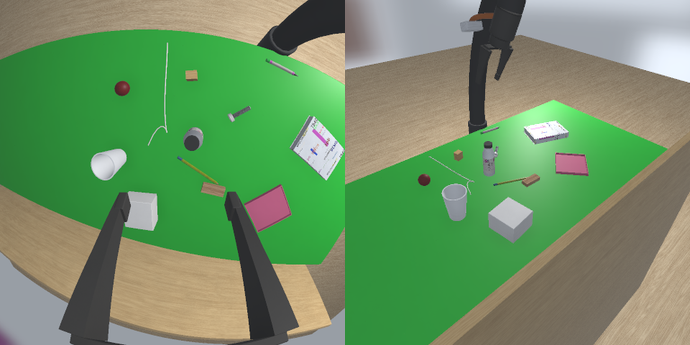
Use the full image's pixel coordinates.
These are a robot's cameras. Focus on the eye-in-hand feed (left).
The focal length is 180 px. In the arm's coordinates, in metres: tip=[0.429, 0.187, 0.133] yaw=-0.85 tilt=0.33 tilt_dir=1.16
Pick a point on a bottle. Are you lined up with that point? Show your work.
Bottle: at (193, 140)
Where the gripper would land: (193, 146)
Gap right in the image ~ -0.001 m
Gap up in the image ~ 0.011 m
Image right, in the arm's axes = (cos(yaw), sin(yaw)) = (cos(-0.85), sin(-0.85)) = (0.660, -0.751)
Image up, in the arm's axes = (-sin(yaw), cos(yaw)) = (0.751, 0.660)
Move = gap right * image right + gap up * image up = -0.001 * (0.660, -0.751) + 0.011 * (0.751, 0.660) = (0.008, 0.008) m
New position = tip + move = (0.429, 0.187) + (0.008, 0.008) = (0.437, 0.195) m
Distance to move = sqrt(0.008**2 + 0.008**2) = 0.011 m
Lined up (within 0.02 m)? 0.011 < 0.02, so yes
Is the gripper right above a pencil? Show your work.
Pencil: at (197, 169)
Where the gripper would land: (193, 146)
Gap right in the image ~ 0.006 m
Gap up in the image ~ -0.090 m
Image right, in the arm's axes = (cos(yaw), sin(yaw)) = (cos(-0.85), sin(-0.85)) = (0.660, -0.751)
Image up, in the arm's axes = (-sin(yaw), cos(yaw)) = (0.751, 0.660)
Move = gap right * image right + gap up * image up = 0.006 * (0.660, -0.751) + (-0.090) * (0.751, 0.660) = (-0.064, -0.064) m
New position = tip + move = (0.429, 0.187) + (-0.064, -0.064) = (0.365, 0.123) m
Distance to move = sqrt((-0.064)**2 + (-0.064)**2) = 0.091 m
Lined up (within 0.02 m)? 0.091 >= 0.02, so no
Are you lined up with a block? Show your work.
Block: at (213, 189)
Where the gripper would land: (193, 146)
Gap right in the image ~ 0.053 m
Gap up in the image ~ -0.145 m
Image right, in the arm's axes = (cos(yaw), sin(yaw)) = (cos(-0.85), sin(-0.85)) = (0.660, -0.751)
Image up, in the arm's axes = (-sin(yaw), cos(yaw)) = (0.751, 0.660)
Move = gap right * image right + gap up * image up = 0.053 * (0.660, -0.751) + (-0.145) * (0.751, 0.660) = (-0.074, -0.136) m
New position = tip + move = (0.429, 0.187) + (-0.074, -0.136) = (0.355, 0.051) m
Distance to move = sqrt((-0.074)**2 + (-0.136)**2) = 0.155 m
Lined up (within 0.02 m)? 0.155 >= 0.02, so no
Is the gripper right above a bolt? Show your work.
Bolt: at (238, 114)
Where the gripper would land: (193, 146)
Gap right in the image ~ 0.108 m
Gap up in the image ~ 0.066 m
Image right, in the arm's axes = (cos(yaw), sin(yaw)) = (cos(-0.85), sin(-0.85)) = (0.660, -0.751)
Image up, in the arm's axes = (-sin(yaw), cos(yaw)) = (0.751, 0.660)
Move = gap right * image right + gap up * image up = 0.108 * (0.660, -0.751) + 0.066 * (0.751, 0.660) = (0.121, -0.038) m
New position = tip + move = (0.429, 0.187) + (0.121, -0.038) = (0.550, 0.149) m
Distance to move = sqrt(0.121**2 + (-0.038)**2) = 0.127 m
Lined up (within 0.02 m)? 0.127 >= 0.02, so no
